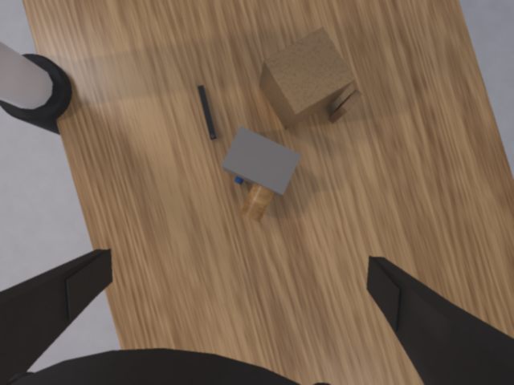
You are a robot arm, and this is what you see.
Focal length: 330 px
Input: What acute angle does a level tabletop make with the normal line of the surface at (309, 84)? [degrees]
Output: 90
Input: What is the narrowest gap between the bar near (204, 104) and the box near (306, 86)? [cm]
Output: 7.6
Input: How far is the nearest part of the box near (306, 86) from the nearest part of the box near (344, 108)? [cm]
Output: 0.9
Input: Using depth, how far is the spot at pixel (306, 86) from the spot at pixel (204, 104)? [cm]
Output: 14.7
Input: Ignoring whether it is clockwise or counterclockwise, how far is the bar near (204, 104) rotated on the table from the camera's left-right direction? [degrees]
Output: 76
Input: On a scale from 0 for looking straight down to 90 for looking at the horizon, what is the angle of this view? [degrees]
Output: 4
